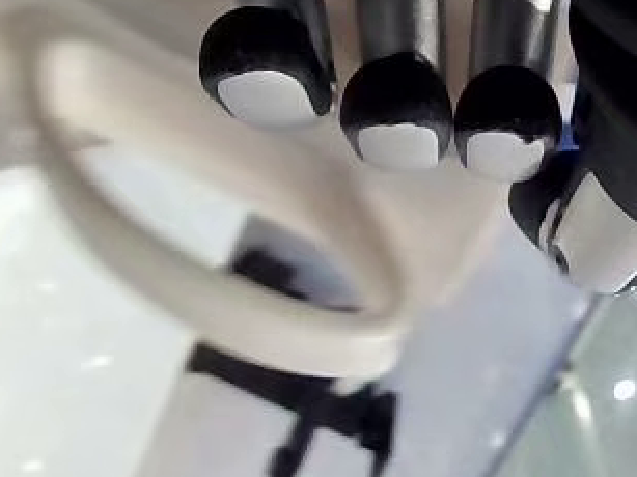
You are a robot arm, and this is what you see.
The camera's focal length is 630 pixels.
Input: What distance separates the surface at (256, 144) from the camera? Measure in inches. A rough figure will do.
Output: About 8 inches.
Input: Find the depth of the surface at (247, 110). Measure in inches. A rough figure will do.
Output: About 5 inches.
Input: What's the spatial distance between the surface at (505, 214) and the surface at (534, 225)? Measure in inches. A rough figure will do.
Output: About 3 inches.
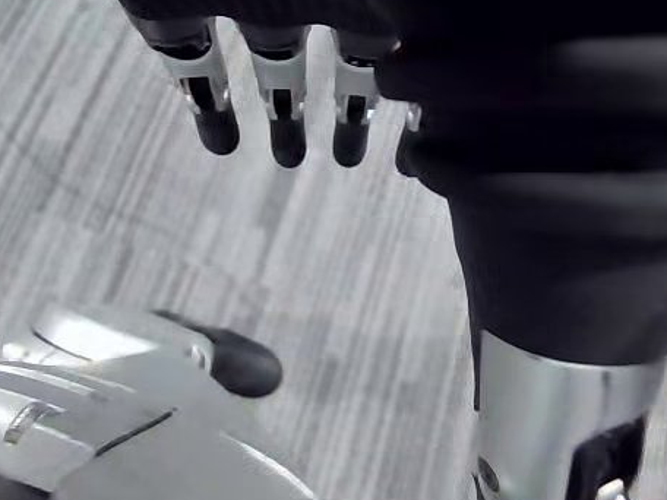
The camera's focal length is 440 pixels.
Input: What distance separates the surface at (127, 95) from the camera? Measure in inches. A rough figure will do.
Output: About 24 inches.
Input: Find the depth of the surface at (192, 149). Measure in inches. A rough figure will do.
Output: About 24 inches.
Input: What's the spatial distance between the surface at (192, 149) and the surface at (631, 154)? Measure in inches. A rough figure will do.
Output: About 24 inches.
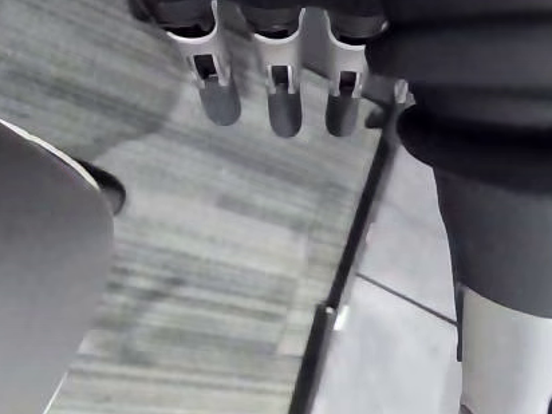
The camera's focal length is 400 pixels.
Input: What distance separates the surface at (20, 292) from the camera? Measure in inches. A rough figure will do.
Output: About 5 inches.
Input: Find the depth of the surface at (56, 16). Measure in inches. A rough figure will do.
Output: About 22 inches.
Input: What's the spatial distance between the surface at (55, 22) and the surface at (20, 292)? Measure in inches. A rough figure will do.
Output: About 21 inches.
